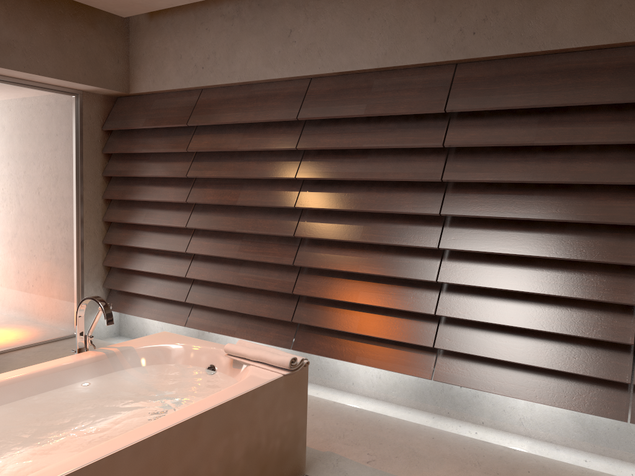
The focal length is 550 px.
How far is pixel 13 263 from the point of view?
13.3ft

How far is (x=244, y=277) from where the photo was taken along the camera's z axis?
3.88 meters

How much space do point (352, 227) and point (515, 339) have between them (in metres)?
1.14

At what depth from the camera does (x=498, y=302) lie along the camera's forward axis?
117 inches

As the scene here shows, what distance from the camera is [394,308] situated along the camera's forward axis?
3248mm

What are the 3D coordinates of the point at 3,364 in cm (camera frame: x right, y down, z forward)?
(-216, 87, 378)

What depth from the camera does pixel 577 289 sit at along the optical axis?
2726 millimetres

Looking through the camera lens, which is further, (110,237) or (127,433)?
(110,237)

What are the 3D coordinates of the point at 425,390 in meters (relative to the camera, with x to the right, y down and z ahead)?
(0.66, 0.93, 3.36)

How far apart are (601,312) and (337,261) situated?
1495 millimetres

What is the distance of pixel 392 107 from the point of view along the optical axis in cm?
320

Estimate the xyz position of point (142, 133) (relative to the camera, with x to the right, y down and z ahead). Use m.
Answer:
(-1.41, -0.84, 4.43)

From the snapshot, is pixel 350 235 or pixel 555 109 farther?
pixel 350 235

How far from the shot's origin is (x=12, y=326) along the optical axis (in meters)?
4.09

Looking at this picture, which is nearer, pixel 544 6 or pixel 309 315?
pixel 544 6

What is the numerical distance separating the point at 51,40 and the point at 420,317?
10.4 feet

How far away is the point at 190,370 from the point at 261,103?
6.51ft

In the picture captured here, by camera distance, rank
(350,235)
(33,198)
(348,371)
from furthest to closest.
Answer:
(33,198)
(348,371)
(350,235)

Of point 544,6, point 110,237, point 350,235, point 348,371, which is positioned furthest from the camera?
point 110,237

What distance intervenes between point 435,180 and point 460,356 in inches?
39.7

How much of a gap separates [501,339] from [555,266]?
1.59 ft

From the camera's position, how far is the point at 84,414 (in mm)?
2006

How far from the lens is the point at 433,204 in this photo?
311 cm
